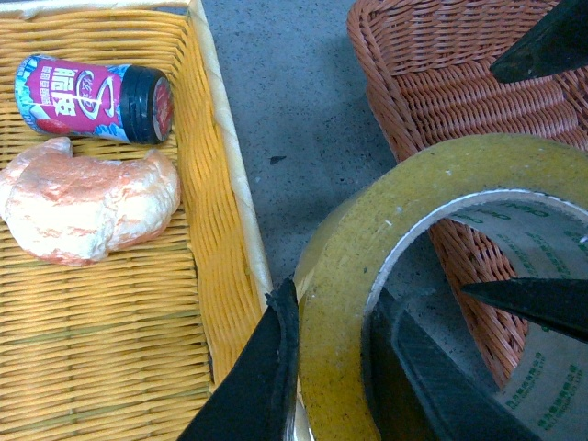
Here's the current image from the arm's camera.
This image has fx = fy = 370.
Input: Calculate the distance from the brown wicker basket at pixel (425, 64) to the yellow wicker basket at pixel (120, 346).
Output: 0.313 metres.
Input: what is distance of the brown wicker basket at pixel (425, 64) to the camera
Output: 0.311 metres.
